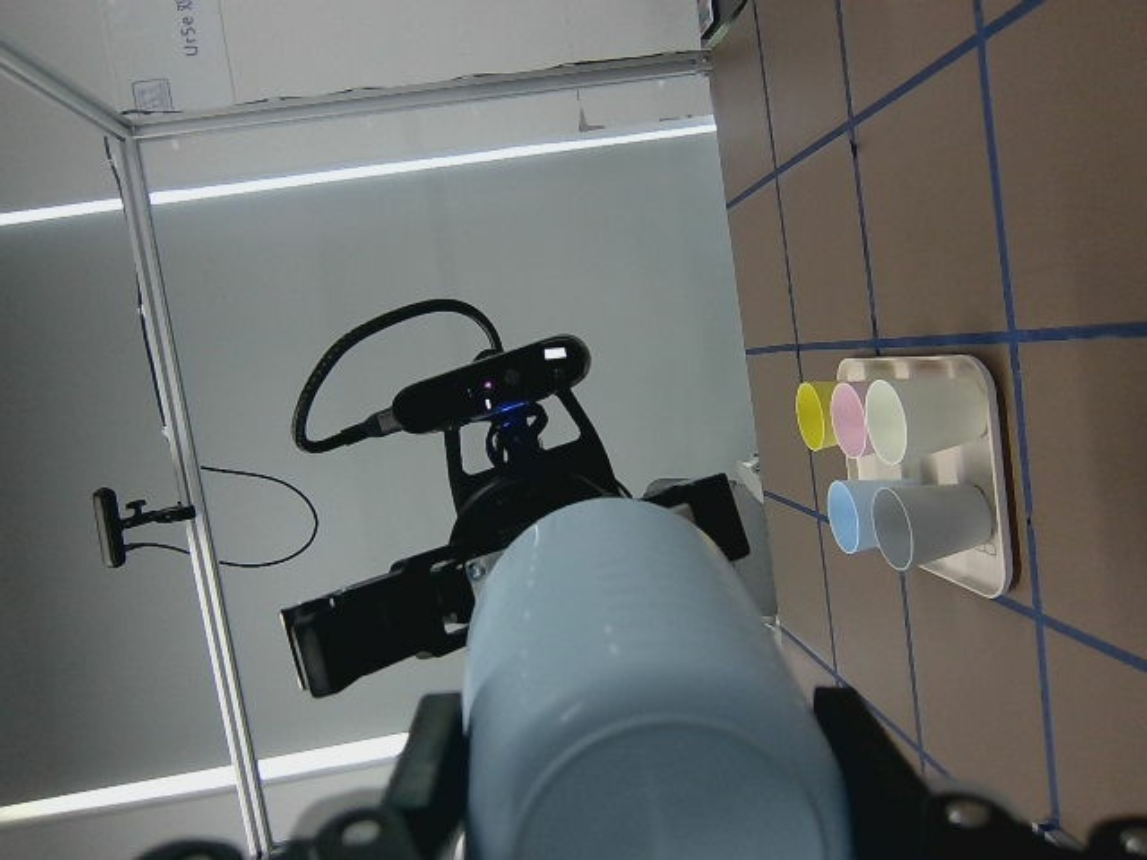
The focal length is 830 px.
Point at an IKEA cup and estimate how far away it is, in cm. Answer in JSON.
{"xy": [925, 524], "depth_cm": 72.4}
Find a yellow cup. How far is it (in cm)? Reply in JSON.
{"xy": [814, 395], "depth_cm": 91.4}
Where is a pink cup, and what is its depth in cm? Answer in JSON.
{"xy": [846, 407], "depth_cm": 82.3}
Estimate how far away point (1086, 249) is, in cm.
57.5
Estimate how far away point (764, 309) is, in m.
1.258
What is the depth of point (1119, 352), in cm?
56.0
